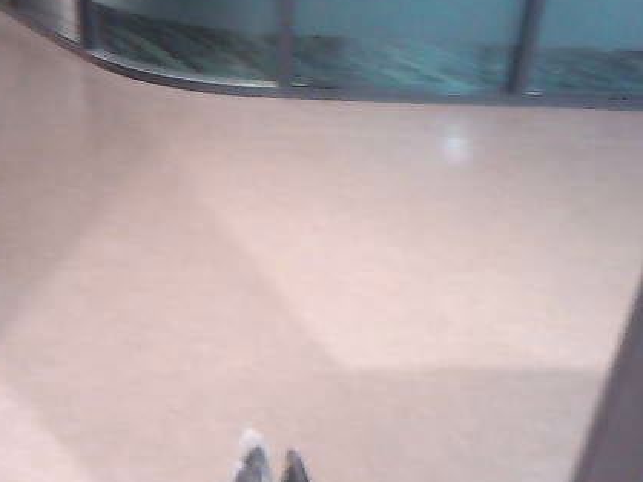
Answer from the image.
- i need the depth for the point at column 97, row 79
In feet, please. Round it. Return JSON.
- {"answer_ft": 9}
- Who's closer to the camera, the pinkish corridor floor near column 296, row 261 or the point at column 60, row 160? Return JSON.
- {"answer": "pinkish corridor floor near column 296, row 261"}
